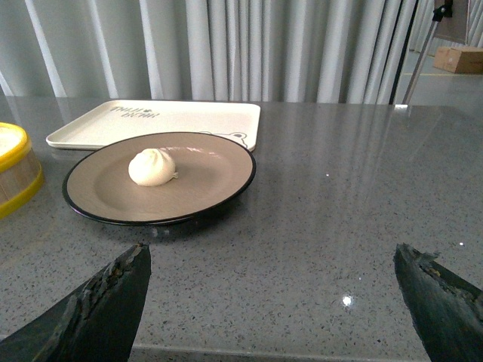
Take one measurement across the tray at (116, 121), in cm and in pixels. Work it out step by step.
Actual size ≈ 38.4 cm
Opposite edges: (66, 124), (257, 125)
Size in pixels = √((257 − 66)² + (125 − 124)²) = 191 px
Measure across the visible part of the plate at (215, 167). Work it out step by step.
Actual size ≈ 21.7 cm
Opposite edges: (65, 178), (253, 178)
Size in pixels = 253 − 65 = 188 px
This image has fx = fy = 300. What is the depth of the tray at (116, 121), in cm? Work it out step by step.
Distance from the camera = focal length × actual size / size in pixels = 300 × 38.4 / 191 = 60.3 cm
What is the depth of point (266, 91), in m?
0.771
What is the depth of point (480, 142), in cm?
55.4
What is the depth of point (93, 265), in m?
0.296
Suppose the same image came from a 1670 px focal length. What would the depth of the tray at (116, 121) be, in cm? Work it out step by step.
Distance from the camera = focal length × actual size / size in pixels = 1670 × 38.4 / 191 = 335.7 cm
